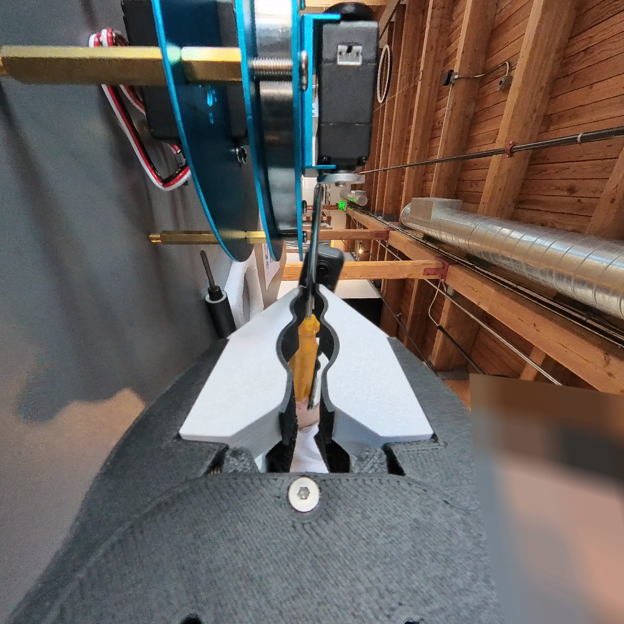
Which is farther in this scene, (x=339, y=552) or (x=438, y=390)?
(x=438, y=390)

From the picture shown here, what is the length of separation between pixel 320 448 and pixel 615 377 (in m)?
1.983

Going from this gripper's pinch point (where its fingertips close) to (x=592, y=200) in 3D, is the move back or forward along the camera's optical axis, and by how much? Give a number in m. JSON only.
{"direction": "forward", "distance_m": 1.837}

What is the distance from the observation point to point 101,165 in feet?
0.325

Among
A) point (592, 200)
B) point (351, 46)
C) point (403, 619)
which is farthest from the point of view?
point (592, 200)

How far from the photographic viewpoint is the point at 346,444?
0.235ft

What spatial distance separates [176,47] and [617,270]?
1.945m

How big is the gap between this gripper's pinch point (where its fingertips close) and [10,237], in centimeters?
11.5

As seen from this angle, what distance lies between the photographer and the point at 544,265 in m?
1.643

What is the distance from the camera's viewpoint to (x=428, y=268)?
120.00 inches

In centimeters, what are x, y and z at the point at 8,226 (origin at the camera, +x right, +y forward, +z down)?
(-7.8, 6.8, -2.2)

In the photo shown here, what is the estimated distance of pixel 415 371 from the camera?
0.267ft

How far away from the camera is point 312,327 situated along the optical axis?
0.157m

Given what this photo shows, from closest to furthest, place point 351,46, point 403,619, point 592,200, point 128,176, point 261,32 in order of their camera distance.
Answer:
point 403,619 < point 261,32 < point 351,46 < point 128,176 < point 592,200

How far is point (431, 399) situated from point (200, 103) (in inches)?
4.03

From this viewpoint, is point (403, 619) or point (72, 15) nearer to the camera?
point (403, 619)

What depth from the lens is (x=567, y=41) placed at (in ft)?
7.086

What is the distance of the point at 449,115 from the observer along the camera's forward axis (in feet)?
11.081

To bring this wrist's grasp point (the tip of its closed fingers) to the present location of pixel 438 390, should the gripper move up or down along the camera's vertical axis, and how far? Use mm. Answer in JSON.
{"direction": "down", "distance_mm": 37}

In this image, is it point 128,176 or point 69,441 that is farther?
point 128,176

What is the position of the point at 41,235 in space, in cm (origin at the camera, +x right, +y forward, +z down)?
(-7.9, 7.6, -2.2)

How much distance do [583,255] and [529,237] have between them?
0.409 meters

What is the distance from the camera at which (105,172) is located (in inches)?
3.98

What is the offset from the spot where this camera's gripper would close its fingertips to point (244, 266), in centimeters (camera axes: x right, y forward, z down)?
(-7.0, 12.2, -3.4)

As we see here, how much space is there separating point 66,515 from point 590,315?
2475mm

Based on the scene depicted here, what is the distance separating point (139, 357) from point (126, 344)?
0.011 m

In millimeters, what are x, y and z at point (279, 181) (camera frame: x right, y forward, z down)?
(-10, 78, -39)
